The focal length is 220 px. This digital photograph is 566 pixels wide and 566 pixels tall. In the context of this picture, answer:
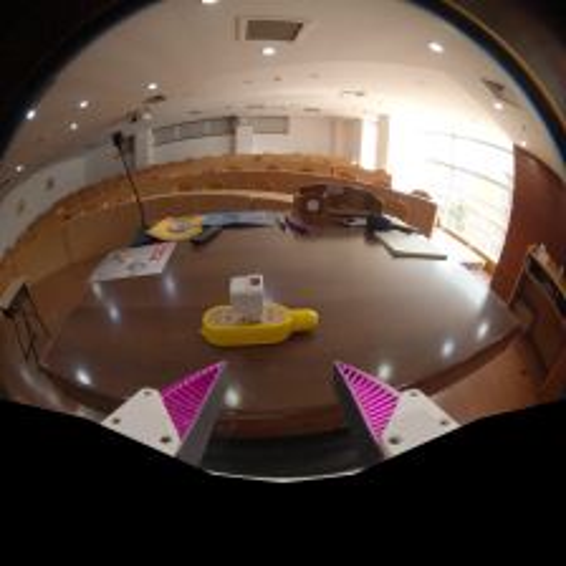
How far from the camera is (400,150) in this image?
457.9 centimetres

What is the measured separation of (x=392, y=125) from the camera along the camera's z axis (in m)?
4.165

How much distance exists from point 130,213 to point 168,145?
5.244 metres

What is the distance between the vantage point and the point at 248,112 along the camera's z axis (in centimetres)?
512.3

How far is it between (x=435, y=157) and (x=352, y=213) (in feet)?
16.815

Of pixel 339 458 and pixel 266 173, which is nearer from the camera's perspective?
pixel 339 458

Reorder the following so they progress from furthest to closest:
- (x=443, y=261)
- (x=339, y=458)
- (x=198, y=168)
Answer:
1. (x=198, y=168)
2. (x=339, y=458)
3. (x=443, y=261)

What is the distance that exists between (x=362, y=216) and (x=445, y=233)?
4468 mm

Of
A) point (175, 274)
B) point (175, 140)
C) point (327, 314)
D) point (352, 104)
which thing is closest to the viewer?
point (327, 314)

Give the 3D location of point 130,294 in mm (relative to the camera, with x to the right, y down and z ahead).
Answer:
(-361, 29, 429)

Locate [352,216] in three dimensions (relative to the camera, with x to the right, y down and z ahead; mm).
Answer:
(307, -293, 920)

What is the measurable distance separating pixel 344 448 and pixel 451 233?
4.993m

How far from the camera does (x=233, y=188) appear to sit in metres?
3.329

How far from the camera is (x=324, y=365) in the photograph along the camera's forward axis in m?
0.304

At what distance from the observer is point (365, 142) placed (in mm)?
5487

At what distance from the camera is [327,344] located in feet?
1.107

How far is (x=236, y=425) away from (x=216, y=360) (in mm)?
105

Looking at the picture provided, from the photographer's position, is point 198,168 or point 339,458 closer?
point 339,458

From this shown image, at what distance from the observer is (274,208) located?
2.064 m

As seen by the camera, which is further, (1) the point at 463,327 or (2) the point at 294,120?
(2) the point at 294,120

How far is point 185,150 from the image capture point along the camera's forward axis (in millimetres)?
5960

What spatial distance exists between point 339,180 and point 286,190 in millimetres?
808

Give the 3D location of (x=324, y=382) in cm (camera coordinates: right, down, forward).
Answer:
(5.7, 13.8, 27.8)
